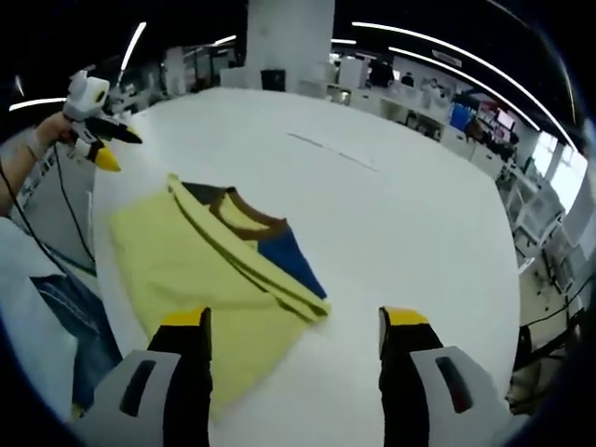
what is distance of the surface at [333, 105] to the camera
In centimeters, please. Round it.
91 cm
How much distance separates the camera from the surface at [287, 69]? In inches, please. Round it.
87 in
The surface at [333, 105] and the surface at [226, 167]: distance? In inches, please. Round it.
32 in
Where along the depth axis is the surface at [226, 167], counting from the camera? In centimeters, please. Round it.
39 cm
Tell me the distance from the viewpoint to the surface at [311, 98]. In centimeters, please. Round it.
103 cm
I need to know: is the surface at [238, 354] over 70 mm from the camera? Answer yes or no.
Yes
